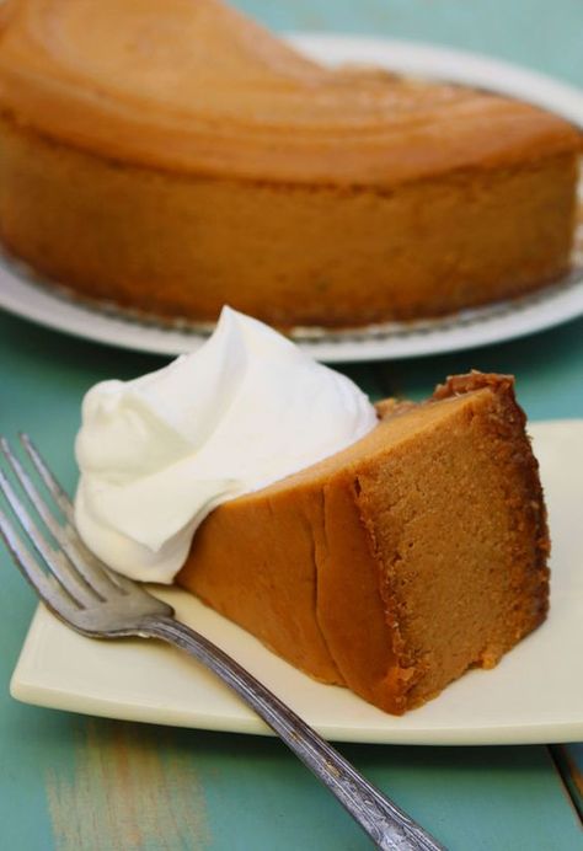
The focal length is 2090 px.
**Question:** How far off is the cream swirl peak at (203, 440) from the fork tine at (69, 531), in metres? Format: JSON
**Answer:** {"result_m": 0.046}

